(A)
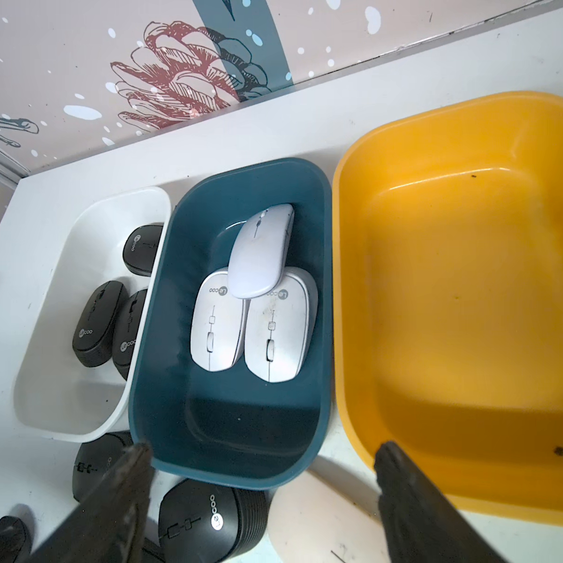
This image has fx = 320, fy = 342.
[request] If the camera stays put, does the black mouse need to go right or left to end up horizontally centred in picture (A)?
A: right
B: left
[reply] A: right
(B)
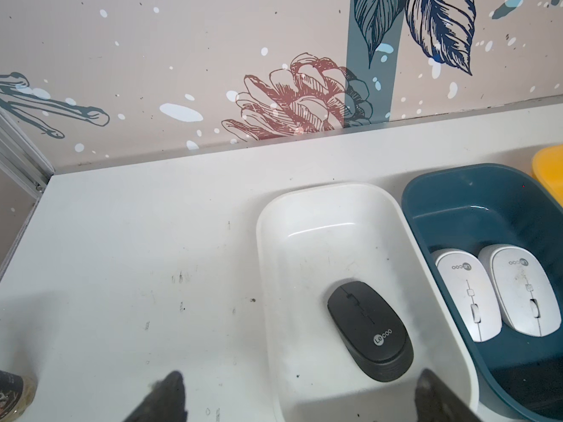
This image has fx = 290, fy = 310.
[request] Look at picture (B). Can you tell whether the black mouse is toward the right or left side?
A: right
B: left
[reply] A: right
